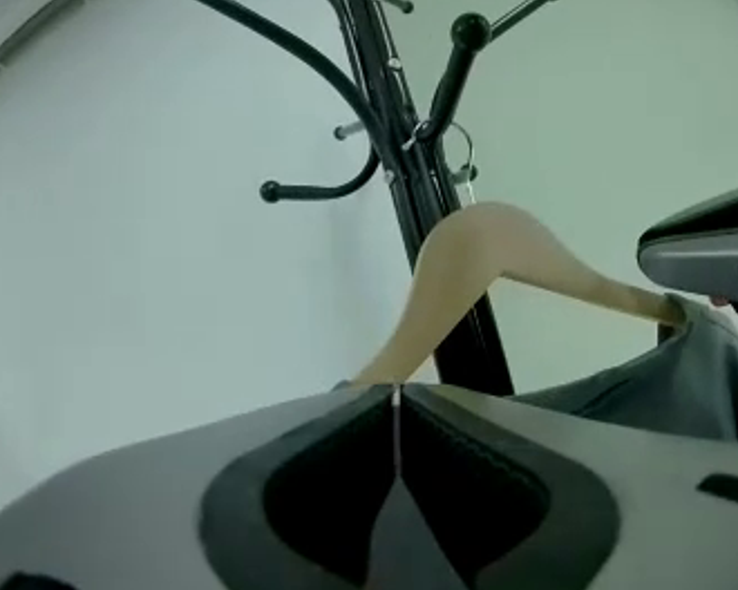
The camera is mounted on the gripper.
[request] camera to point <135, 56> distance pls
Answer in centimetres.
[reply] 72.7 centimetres
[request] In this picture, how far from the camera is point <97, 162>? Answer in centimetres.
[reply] 71.2 centimetres
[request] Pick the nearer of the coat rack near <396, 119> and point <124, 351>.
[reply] the coat rack near <396, 119>
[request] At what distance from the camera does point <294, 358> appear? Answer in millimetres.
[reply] 573 millimetres
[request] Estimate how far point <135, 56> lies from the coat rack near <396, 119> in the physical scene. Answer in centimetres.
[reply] 101.7 centimetres
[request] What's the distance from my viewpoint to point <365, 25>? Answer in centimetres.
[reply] 26.0 centimetres
